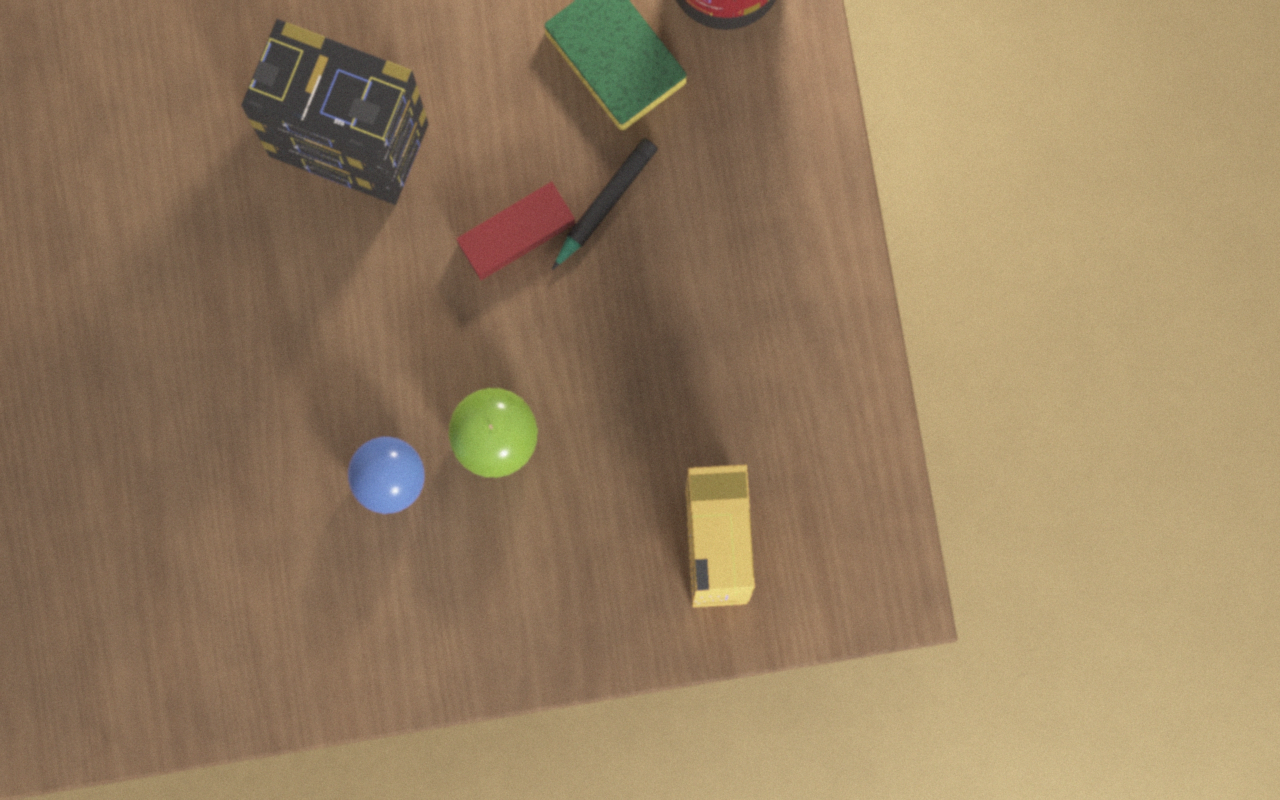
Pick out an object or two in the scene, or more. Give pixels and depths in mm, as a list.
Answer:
- box [336, 111]: 2417 mm
- block [516, 230]: 2571 mm

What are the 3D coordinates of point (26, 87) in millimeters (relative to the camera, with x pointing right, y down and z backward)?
(-468, -239, -2609)

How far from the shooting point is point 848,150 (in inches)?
102.46

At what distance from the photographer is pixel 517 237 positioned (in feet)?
8.432

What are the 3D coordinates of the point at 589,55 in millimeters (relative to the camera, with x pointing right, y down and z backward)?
(-38, -261, -2585)

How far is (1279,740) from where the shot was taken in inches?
129.69

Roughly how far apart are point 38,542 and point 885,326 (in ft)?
2.158

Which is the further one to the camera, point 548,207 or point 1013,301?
point 1013,301

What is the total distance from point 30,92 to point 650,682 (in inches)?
25.69

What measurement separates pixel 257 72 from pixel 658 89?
32.7 cm

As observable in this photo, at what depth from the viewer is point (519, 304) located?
2588mm

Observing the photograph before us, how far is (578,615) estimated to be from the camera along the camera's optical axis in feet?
8.391

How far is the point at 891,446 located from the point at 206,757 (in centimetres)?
56.3

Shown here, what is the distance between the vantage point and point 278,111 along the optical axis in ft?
7.931

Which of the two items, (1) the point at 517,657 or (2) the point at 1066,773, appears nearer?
(1) the point at 517,657

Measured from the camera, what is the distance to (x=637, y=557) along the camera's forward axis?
2563 mm

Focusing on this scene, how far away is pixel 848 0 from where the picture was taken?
3388mm

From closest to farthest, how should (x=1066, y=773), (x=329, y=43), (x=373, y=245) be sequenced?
(x=329, y=43)
(x=373, y=245)
(x=1066, y=773)
